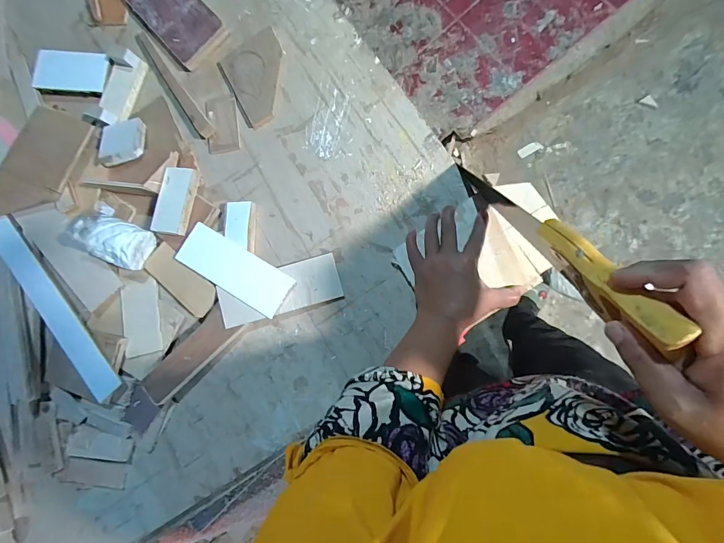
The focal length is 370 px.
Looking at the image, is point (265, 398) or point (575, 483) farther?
point (265, 398)

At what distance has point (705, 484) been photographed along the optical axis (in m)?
0.209

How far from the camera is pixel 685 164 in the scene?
3.435 feet

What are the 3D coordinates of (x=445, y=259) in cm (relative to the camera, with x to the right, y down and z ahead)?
(10.2, -1.5, 45.6)

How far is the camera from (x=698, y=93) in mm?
1043

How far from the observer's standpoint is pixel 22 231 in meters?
0.595

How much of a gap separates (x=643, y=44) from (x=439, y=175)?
1.045 meters

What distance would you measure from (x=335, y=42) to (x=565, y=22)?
0.832 meters

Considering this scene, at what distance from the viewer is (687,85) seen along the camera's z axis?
1050 millimetres

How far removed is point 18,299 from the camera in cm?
58.0

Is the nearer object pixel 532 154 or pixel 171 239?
pixel 171 239

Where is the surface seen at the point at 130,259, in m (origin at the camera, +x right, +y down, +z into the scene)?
(-0.338, -0.018, 0.546)

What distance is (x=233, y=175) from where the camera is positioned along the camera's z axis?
57.9 cm

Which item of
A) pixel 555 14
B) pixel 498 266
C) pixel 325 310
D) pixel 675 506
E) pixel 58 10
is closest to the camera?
pixel 675 506

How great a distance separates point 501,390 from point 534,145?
917mm

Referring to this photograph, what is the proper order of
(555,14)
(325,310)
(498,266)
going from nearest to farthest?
(498,266)
(325,310)
(555,14)

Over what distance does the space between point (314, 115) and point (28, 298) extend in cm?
52.1

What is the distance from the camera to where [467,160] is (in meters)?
1.166

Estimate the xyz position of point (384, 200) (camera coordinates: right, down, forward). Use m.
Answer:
(0.032, -0.100, 0.527)

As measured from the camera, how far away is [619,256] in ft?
3.551

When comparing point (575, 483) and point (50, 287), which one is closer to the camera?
point (575, 483)

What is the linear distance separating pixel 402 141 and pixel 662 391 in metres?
0.419

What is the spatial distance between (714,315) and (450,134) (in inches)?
39.64
